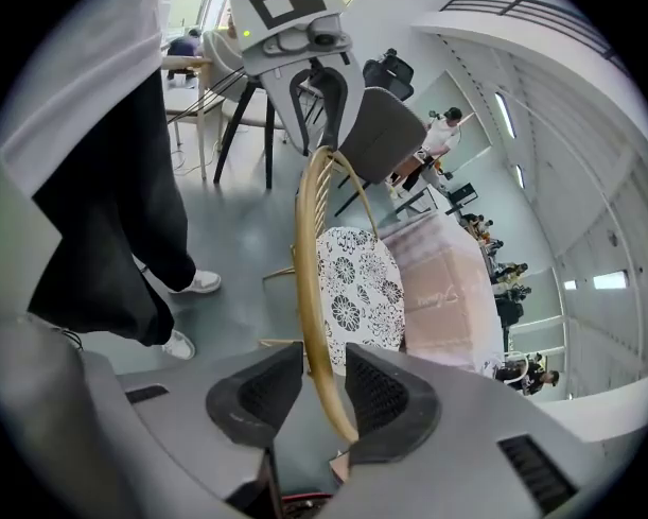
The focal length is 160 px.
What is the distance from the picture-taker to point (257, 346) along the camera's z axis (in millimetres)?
645

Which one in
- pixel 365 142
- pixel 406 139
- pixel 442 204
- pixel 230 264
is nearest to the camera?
pixel 406 139

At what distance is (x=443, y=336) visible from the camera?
446mm

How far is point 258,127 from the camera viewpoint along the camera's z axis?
113.2cm

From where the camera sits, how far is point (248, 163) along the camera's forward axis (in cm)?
96.0

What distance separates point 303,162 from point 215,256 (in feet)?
3.350

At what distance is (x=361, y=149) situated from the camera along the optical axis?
0.624m

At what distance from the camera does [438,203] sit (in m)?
1.290

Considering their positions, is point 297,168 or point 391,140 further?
point 297,168

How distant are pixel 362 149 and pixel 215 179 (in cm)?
82.6

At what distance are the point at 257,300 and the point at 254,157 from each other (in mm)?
997

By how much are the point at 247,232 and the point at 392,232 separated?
742mm

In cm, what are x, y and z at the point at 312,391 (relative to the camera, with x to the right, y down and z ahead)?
(-5.9, 67.3, 67.5)

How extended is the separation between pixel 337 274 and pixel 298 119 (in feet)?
1.166

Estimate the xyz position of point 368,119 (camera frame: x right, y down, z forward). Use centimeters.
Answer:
(16.8, -53.0, 48.4)

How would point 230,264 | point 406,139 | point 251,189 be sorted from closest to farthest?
point 406,139
point 230,264
point 251,189

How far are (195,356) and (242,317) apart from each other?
0.272m

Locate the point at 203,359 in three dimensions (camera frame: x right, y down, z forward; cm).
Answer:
(-51.9, 42.3, 51.6)

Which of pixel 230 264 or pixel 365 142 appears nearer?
pixel 365 142

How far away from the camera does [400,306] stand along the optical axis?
1.672 feet

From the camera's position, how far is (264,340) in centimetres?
66.5

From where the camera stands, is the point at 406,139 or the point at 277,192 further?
the point at 277,192

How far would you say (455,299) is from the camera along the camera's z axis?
440 mm
